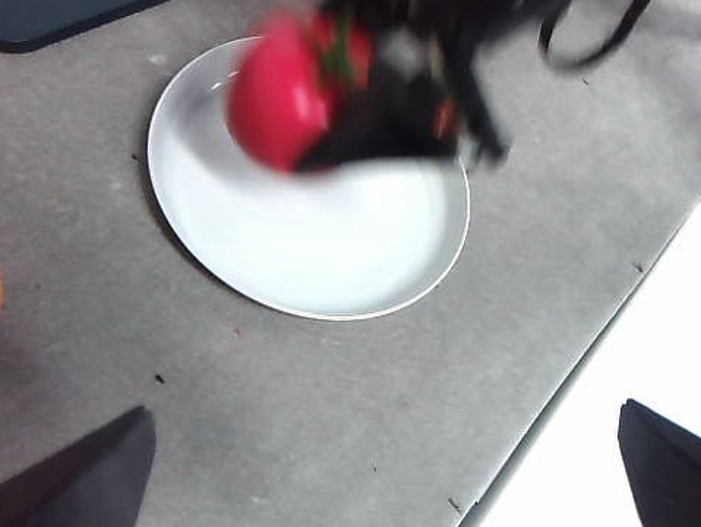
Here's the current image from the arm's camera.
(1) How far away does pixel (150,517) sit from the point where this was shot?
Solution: 293 mm
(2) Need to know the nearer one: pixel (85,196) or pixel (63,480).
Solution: pixel (63,480)
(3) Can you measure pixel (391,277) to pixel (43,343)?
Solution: 177 mm
